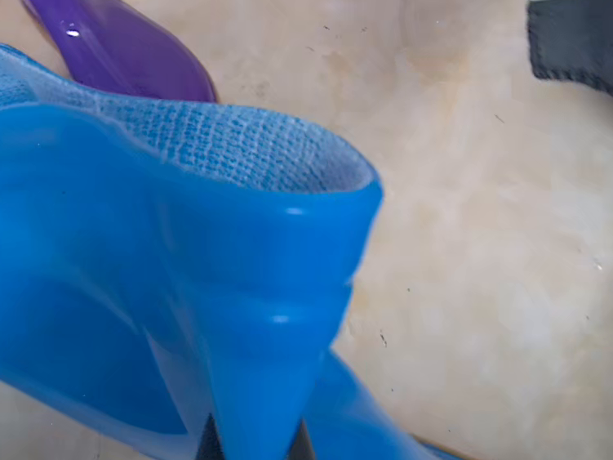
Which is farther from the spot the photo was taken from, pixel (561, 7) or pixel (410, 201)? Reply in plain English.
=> Probably pixel (410, 201).
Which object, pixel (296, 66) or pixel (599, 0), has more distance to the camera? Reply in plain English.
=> Pixel (296, 66) is the farther one.
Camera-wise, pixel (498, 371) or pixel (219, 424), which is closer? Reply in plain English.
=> Pixel (219, 424), I think.
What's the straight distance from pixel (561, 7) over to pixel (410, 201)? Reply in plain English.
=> Somewhere around 17.8 centimeters.
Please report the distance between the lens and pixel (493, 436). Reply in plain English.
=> Around 32.2 centimeters.
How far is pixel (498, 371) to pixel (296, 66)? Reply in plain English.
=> Looks like 22.9 centimeters.
